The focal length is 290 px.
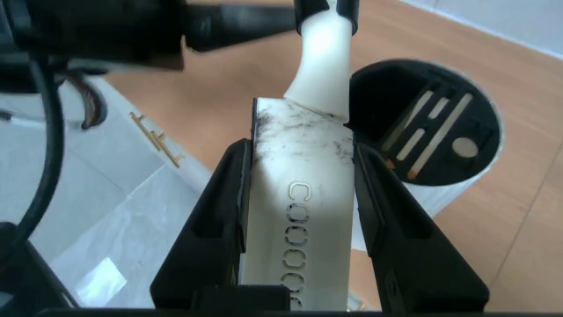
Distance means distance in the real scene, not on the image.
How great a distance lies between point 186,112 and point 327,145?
48.7 centimetres

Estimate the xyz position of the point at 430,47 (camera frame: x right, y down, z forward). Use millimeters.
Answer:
(327, -241, 619)

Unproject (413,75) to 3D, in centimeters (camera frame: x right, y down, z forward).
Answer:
(13.0, -8.0, 27.7)

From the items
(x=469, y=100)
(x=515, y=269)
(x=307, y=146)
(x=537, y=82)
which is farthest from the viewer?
(x=537, y=82)

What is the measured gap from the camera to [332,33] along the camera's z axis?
14.3 cm

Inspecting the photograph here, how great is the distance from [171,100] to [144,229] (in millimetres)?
971

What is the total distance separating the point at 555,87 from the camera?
0.53m

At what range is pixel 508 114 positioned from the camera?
50.1cm

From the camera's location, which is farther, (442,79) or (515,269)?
(515,269)

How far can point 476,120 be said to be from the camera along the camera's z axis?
9.74 inches

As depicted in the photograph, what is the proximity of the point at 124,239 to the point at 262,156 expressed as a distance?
4.791 feet

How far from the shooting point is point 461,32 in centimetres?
63.1

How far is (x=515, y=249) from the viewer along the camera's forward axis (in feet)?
1.26

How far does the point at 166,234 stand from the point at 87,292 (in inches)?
17.01

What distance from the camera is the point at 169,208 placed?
1.36m

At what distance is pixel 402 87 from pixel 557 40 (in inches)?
18.50

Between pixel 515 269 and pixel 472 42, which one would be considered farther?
pixel 472 42

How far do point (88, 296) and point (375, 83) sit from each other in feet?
5.03

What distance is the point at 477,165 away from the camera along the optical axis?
0.23m

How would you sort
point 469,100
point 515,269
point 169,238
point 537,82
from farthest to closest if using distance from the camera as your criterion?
point 169,238 → point 537,82 → point 515,269 → point 469,100

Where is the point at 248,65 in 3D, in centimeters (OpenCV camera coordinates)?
(-6.9, -20.2, 62.7)

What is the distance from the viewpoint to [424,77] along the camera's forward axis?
27.4 centimetres

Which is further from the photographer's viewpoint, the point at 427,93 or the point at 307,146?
the point at 427,93
